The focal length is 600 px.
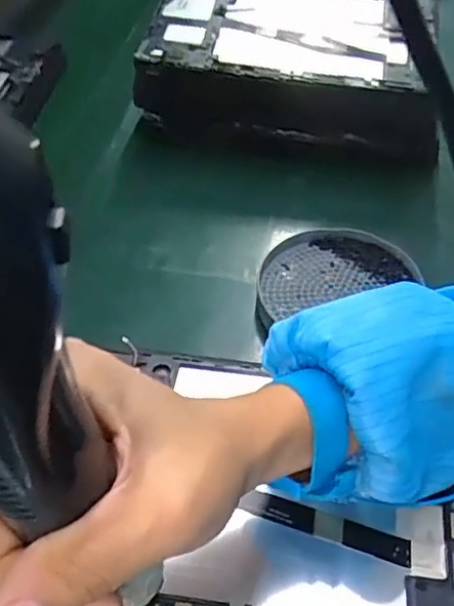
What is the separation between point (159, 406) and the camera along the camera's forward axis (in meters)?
0.189

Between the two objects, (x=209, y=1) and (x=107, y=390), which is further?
(x=209, y=1)

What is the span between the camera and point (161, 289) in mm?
443

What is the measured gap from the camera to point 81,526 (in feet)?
0.517

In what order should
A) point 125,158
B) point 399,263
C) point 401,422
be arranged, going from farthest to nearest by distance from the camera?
point 125,158, point 399,263, point 401,422

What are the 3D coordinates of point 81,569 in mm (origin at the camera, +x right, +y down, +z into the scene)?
(-38, 70, 153)

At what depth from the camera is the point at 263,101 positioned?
502mm

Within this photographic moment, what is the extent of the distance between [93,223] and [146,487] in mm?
404

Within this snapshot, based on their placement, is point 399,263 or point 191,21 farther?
point 191,21

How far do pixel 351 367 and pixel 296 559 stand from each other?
0.147m

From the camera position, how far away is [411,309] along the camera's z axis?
0.256 metres

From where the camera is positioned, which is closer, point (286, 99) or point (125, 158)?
point (286, 99)

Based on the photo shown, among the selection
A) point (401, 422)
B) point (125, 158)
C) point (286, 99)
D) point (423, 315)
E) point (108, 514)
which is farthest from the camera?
point (125, 158)

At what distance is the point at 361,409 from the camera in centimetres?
22.4

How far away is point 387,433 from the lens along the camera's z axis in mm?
224

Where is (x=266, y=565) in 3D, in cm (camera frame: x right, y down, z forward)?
(2.2, 14.4, 31.3)

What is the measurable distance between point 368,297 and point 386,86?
0.279 metres

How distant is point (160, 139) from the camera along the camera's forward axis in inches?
21.44

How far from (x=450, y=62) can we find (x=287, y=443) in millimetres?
520

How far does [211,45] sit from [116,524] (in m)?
0.442

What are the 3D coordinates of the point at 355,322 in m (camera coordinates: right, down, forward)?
(0.053, 0.009, 0.244)

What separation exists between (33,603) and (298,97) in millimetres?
429

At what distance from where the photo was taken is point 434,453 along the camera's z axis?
0.854ft
